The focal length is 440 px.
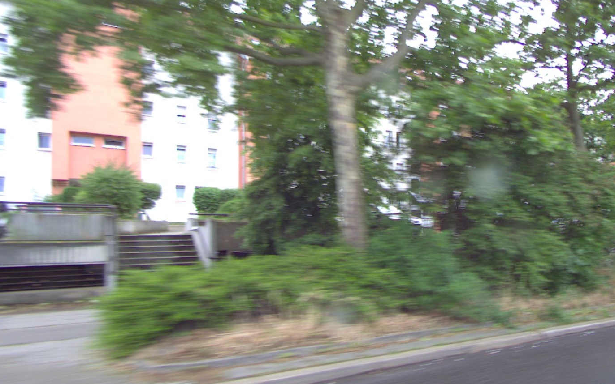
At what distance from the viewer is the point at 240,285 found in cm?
525

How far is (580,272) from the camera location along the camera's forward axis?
7881 mm

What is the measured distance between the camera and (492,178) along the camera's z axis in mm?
6821

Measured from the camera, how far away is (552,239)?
278 inches

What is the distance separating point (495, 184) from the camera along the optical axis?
6.77 m

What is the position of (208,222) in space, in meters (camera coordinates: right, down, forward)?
(-3.12, 0.94, 14.29)

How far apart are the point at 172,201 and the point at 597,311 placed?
2789 centimetres

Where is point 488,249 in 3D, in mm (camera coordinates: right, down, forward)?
(3173, 956, 7447)

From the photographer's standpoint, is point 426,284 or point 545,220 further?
point 545,220

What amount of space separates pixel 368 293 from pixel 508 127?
361 centimetres

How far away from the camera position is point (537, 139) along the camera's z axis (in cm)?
654

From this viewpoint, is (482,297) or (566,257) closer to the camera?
(482,297)

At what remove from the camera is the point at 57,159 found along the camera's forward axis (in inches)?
1086

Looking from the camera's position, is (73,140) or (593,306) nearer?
(593,306)

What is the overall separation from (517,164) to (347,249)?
326cm

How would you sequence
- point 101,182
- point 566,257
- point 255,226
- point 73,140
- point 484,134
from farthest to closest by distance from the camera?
point 73,140 > point 101,182 > point 255,226 > point 566,257 > point 484,134

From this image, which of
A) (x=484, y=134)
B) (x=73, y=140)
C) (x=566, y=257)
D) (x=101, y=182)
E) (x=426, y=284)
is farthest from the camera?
(x=73, y=140)

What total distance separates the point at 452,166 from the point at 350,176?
1617 millimetres

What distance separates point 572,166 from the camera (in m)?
7.56

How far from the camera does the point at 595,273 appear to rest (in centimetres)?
761

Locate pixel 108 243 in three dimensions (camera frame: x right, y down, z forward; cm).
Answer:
(-485, 123, 1125)

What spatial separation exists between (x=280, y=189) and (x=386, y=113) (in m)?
7.49

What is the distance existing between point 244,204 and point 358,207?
824 centimetres
